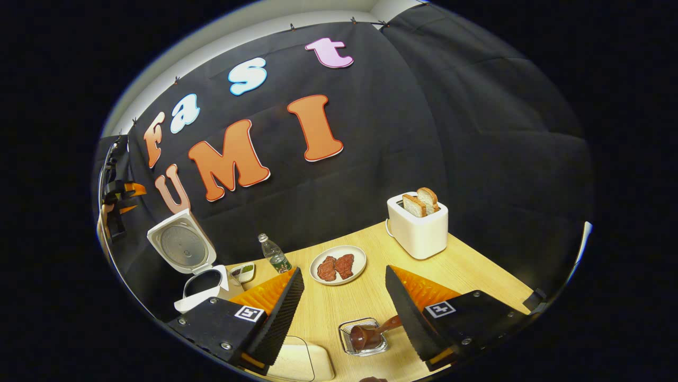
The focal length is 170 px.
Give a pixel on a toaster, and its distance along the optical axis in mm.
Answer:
(418, 225), 384 mm

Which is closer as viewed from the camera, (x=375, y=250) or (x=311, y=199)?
(x=375, y=250)

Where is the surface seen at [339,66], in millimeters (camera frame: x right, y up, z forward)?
(0, 693, 586)

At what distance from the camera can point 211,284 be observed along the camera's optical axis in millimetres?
360

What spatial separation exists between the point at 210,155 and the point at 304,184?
0.489m

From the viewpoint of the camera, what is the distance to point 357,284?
0.429m

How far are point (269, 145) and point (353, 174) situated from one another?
0.402m

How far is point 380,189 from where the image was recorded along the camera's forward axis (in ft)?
2.583

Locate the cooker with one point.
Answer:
[204,284]

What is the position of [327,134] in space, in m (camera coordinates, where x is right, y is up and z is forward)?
(-0.053, 0.294, 0.685)

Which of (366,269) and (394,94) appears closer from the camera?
(366,269)

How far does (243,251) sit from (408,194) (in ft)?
2.840

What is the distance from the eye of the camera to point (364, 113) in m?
0.680

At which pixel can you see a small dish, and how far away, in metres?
[244, 271], 0.630 metres

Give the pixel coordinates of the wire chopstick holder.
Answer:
(346,343)

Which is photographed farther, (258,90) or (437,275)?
(258,90)

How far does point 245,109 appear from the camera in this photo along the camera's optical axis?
1.879ft

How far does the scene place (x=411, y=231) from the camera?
0.409 m

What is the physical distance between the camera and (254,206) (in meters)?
0.718

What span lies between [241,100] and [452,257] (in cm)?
104.4

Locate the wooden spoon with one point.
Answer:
(370, 334)

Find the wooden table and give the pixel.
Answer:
(476, 271)

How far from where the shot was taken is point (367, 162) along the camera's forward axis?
74.7 centimetres
